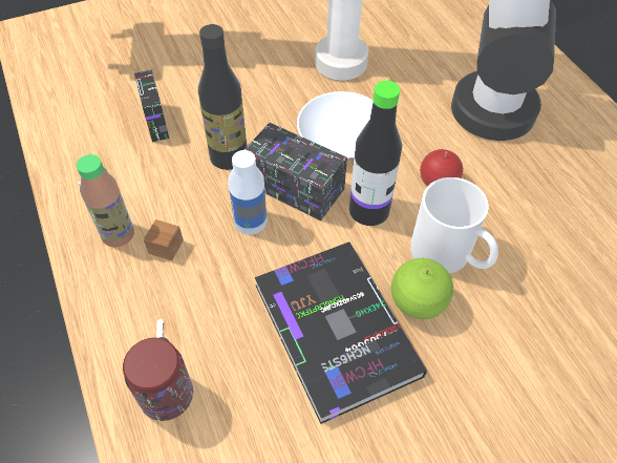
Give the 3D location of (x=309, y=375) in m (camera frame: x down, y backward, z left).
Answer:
(0.172, -0.743, -0.001)

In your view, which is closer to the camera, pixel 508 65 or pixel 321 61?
pixel 508 65

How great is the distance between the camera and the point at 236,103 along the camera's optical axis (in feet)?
2.830

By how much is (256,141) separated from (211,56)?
0.470 feet

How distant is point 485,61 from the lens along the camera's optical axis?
89.5 centimetres

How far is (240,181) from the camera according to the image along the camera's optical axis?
80.2cm

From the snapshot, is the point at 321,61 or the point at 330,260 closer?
the point at 330,260

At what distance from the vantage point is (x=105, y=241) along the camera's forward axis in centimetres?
86.8

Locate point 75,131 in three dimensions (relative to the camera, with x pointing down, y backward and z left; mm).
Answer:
(-161, -1002, 378)

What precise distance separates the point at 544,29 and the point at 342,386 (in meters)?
0.559

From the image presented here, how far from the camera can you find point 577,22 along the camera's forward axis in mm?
2433

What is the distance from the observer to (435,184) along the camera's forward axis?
0.811 metres

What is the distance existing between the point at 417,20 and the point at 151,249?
2.231 ft

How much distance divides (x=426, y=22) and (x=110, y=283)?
754 millimetres

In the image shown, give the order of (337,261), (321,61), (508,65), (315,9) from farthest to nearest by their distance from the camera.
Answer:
(315,9), (321,61), (508,65), (337,261)

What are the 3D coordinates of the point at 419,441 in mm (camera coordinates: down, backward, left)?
(243, -720, -128)

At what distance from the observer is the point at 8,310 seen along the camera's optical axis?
1681 mm

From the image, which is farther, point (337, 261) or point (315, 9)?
point (315, 9)

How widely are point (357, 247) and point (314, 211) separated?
3.18 inches

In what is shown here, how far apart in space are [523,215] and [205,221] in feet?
1.523

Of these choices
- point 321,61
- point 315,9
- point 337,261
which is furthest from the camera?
point 315,9

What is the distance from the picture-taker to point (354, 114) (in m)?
1.019

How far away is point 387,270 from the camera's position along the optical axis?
855mm
